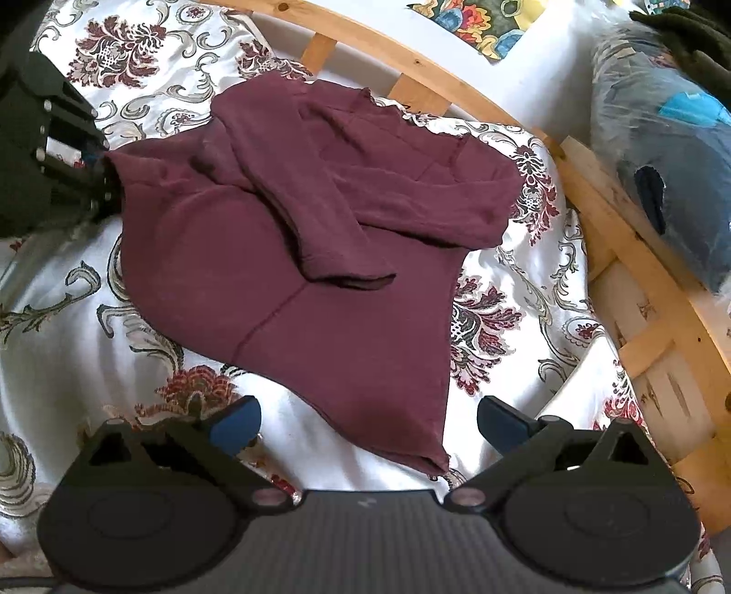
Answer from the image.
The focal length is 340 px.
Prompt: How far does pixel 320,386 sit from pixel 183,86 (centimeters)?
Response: 46.1 centimeters

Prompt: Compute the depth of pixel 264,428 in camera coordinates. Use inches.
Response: 6.3 inches

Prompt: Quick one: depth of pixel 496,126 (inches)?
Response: 20.8 inches

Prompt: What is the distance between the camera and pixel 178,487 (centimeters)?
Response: 5.2 centimeters

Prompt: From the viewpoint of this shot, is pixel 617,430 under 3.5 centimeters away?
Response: No

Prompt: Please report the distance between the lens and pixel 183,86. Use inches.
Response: 13.5 inches

